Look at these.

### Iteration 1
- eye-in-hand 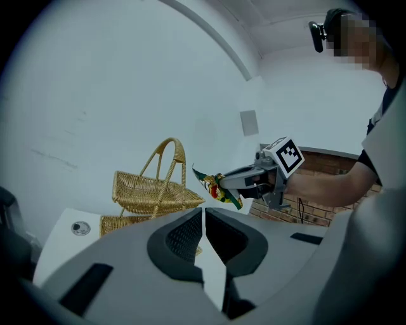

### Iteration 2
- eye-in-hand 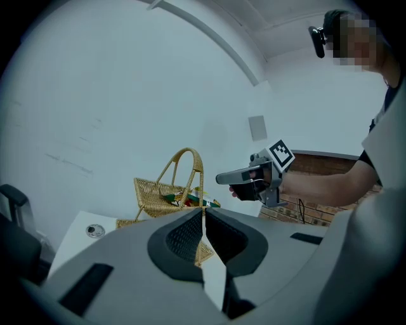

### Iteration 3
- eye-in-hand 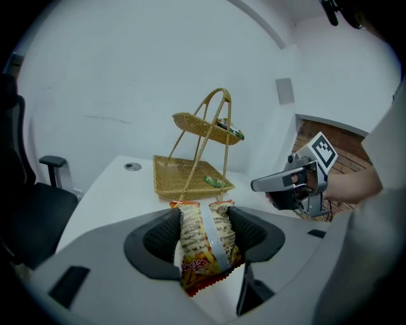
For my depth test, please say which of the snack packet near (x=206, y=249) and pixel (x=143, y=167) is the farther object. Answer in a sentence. Between the snack packet near (x=206, y=249) and pixel (x=143, y=167), the more distant from the lens is pixel (x=143, y=167).
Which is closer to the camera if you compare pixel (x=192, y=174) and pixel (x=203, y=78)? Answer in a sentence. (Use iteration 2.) Of pixel (x=192, y=174) and pixel (x=203, y=78), nearest the camera position is pixel (x=192, y=174).
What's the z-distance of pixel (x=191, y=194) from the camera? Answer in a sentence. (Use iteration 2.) From the lens, pixel (x=191, y=194) is about 9 inches away.
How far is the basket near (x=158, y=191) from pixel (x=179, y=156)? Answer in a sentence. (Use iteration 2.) The distance from the basket near (x=158, y=191) to pixel (x=179, y=156) is 5 inches.
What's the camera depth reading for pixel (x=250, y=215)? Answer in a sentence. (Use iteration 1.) The distance between the lens and pixel (x=250, y=215) is 32 inches.
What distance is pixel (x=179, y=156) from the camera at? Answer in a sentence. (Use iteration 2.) Pixel (x=179, y=156) is at a depth of 11 inches.
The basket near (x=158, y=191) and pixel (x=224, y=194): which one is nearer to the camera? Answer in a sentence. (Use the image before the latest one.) Comparing the basket near (x=158, y=191) and pixel (x=224, y=194), the smaller distance from the camera belongs to the basket near (x=158, y=191).
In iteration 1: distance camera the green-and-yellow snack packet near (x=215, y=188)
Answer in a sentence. The green-and-yellow snack packet near (x=215, y=188) appears at a camera distance of 9 inches.
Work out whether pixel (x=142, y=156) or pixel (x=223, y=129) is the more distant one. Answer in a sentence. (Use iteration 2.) Of pixel (x=142, y=156) and pixel (x=223, y=129), the more remote from the camera is pixel (x=223, y=129).
